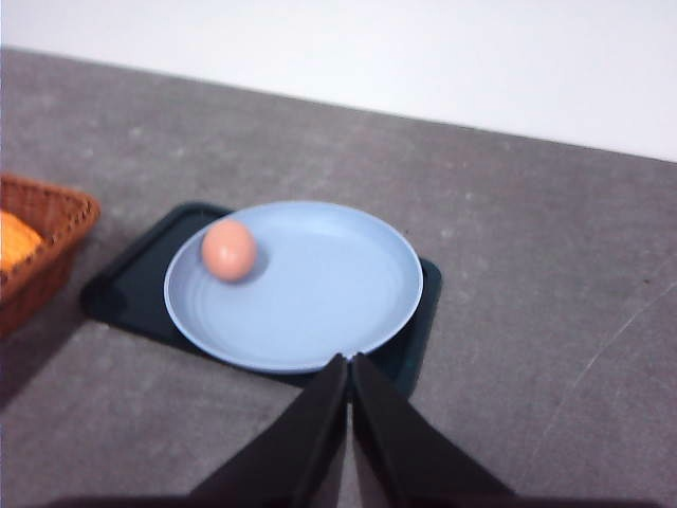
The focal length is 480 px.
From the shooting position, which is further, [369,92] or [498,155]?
[369,92]

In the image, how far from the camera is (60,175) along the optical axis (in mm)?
526

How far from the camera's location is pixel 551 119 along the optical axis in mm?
675

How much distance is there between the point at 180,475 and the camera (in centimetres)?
28.0

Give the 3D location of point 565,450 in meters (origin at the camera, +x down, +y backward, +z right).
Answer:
(0.127, -0.310, 0.140)

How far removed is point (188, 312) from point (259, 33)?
508 mm

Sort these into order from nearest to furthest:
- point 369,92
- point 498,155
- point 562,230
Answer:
point 562,230
point 498,155
point 369,92

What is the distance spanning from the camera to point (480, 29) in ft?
2.061

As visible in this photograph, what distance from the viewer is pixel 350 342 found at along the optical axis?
0.355 meters

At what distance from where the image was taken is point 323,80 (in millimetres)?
728

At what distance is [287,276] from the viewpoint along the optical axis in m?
0.406

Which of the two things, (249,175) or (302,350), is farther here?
(249,175)

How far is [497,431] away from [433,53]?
1.719 feet

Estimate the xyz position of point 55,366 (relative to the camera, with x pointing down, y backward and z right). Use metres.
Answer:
(0.079, -0.332, -0.202)

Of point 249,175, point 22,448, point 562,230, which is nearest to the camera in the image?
point 22,448

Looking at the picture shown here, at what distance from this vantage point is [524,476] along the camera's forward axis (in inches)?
11.57

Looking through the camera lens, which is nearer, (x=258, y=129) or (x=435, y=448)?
(x=435, y=448)

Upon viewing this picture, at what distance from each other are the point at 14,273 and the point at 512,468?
1.122ft

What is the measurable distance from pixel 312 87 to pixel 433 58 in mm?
187

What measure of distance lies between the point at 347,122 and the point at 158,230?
345mm

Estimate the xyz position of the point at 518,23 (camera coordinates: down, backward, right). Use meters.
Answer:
(-0.291, -0.612, 0.218)

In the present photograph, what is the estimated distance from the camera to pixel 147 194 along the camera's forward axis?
1.673 ft

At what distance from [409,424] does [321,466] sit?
1.8cm
